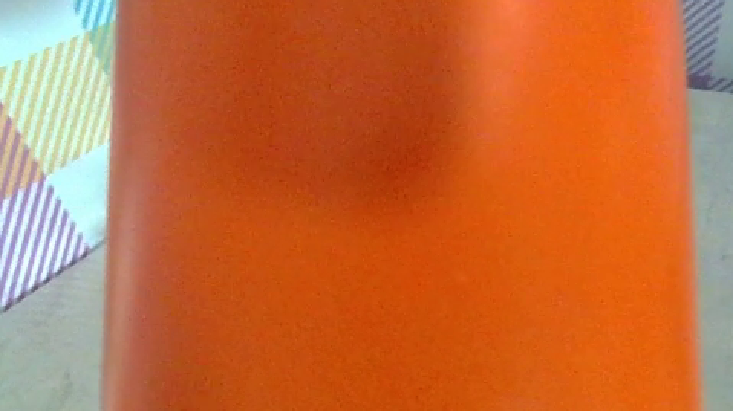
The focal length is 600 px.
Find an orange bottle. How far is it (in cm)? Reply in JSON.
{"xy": [401, 410], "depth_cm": 4.9}
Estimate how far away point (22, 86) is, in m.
0.47
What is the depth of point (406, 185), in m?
0.05
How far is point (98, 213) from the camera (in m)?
0.55
